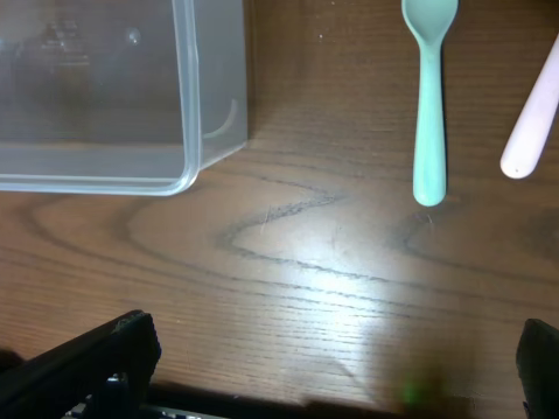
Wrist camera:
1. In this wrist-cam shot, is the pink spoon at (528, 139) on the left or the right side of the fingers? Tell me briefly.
Right, that's it.
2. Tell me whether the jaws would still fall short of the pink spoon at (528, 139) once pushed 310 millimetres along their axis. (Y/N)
N
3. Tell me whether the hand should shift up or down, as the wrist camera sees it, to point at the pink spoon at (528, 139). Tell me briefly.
Nudge it up.
